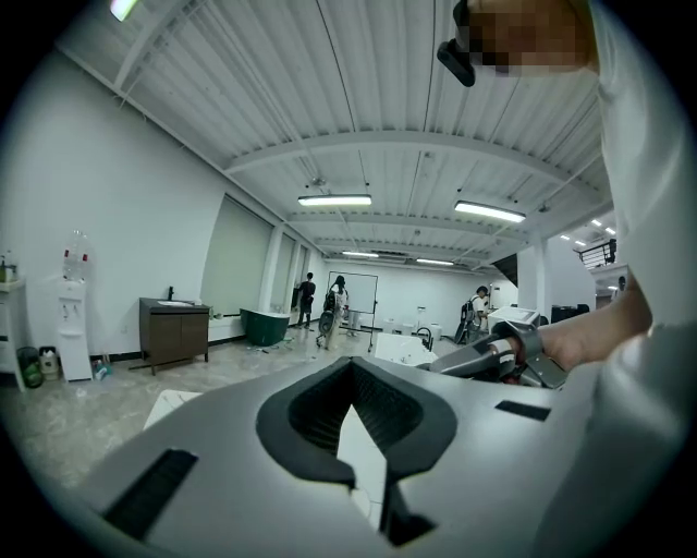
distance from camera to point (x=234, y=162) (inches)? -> about 75.8 inches
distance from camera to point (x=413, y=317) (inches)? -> about 194.0 inches
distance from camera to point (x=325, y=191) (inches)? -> about 95.1 inches
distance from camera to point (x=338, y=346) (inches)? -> about 147.8 inches
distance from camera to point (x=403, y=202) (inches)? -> about 110.8 inches
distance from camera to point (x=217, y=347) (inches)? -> about 90.3 inches
